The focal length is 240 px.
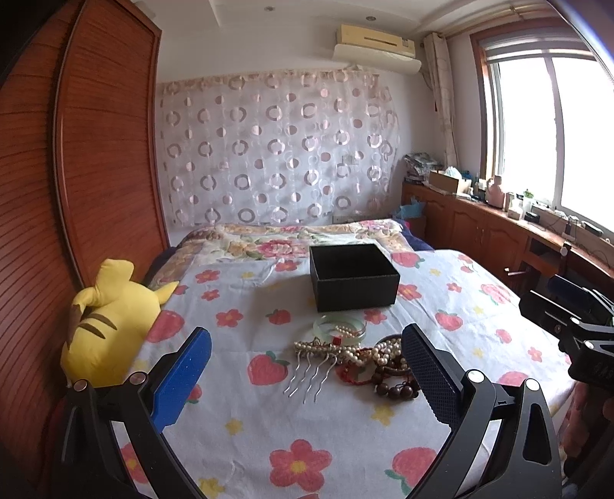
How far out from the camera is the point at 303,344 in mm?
277

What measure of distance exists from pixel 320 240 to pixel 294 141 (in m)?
1.134

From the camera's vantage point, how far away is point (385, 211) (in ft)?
7.507

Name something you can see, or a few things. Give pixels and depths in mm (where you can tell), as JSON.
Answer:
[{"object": "pale green bangle", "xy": [339, 327]}, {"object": "open black box", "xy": [354, 275]}, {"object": "dark wooden bead bracelet", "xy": [395, 388]}, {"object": "pearl hair comb", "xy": [321, 355], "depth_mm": 275}, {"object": "yellow plush toy", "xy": [111, 315], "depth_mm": 450}, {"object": "wooden wardrobe", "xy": [96, 161]}]

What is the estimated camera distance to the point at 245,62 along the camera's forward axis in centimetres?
153.4

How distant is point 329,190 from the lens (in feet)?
7.121

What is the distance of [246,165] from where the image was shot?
1957mm

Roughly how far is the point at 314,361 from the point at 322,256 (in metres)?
0.217

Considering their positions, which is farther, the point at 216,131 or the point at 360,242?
the point at 216,131

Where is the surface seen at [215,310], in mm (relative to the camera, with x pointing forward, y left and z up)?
(356, 147, -80)

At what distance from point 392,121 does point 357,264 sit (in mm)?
2149

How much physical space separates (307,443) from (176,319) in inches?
10.79

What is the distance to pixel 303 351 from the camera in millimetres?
274

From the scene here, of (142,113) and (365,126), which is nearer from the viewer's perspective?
(142,113)

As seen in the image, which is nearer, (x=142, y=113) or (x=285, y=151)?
(x=142, y=113)

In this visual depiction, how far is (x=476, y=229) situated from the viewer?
1332mm

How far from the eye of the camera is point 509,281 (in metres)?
0.807

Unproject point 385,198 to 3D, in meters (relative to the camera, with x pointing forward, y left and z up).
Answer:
(2.215, -0.791, 0.629)
